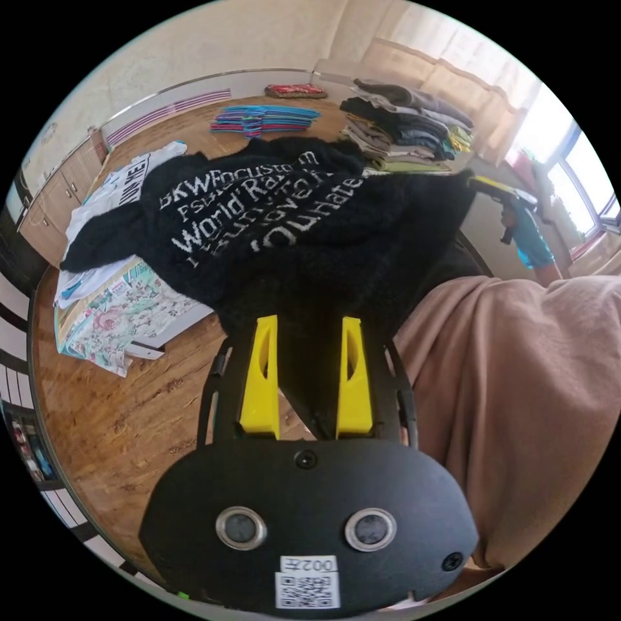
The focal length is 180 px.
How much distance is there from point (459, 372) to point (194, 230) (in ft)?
1.530

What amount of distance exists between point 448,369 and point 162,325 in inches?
27.90

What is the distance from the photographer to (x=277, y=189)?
0.314 meters

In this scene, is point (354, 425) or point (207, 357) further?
point (207, 357)

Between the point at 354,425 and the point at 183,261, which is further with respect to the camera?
the point at 183,261

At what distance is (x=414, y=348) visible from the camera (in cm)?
17.0

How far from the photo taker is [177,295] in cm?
44.5

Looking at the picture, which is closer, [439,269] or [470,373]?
[470,373]

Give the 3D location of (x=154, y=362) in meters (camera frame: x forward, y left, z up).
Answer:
(0.667, 0.778, -0.231)

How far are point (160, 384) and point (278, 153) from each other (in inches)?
40.96

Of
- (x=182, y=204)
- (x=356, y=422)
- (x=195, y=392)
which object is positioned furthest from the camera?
(x=195, y=392)

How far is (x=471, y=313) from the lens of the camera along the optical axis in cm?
15.2

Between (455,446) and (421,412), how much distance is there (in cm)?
4.4

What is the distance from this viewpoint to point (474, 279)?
0.653 ft

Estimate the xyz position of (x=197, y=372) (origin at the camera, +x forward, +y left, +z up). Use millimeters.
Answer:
(700, 523, -259)

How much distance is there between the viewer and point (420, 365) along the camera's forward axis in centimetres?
15.6

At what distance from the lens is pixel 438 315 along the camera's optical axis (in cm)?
18.0

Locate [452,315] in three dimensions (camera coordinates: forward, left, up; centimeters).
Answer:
(16.9, -15.4, -0.1)

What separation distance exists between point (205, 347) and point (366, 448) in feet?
2.845

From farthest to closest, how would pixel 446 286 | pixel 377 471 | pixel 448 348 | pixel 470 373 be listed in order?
pixel 446 286 → pixel 448 348 → pixel 470 373 → pixel 377 471

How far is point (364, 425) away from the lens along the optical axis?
0.060 m

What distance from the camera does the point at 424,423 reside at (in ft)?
0.400

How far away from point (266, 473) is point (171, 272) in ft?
1.286
